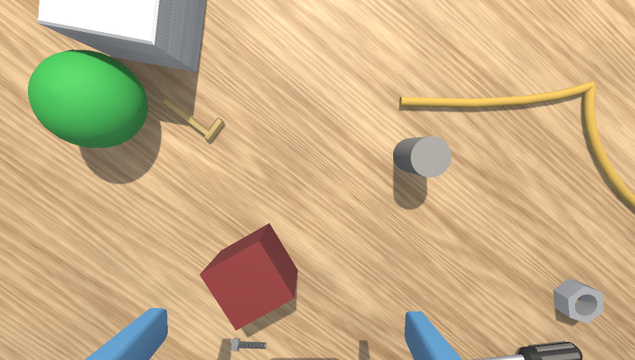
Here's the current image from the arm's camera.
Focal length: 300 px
<question>what is distance of the cylinder located at (423,156) to the camera
Use centimetres. Return JSON.</question>
<answer>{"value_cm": 17.5}</answer>
<question>Tell me the distance from the viewpoint to the hex key located at (194,121). Use centimetres. Return JSON.</question>
<answer>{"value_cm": 20.5}</answer>
<question>How distant is the cylinder located at (423,156) from the bolt located at (246,344)? Use centimetres. Return JSON.</question>
<answer>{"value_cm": 18.7}</answer>
<question>How much more distant from the viewpoint is the screwdriver located at (536,357) than the ball located at (87,99)? Use centimetres. Return JSON.</question>
<answer>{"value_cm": 6.3}</answer>
<question>Say the depth of the block located at (252,277). Use centimetres. Return JSON.</question>
<answer>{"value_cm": 18.0}</answer>
<question>Where along the depth axis is the nut located at (585,303), counting from the camera? Use centimetres. Return JSON.</question>
<answer>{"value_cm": 22.4}</answer>
<question>Is the bolt located at (246,344) more than 10 centimetres from where the picture was taken? Return JSON.</question>
<answer>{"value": true}</answer>
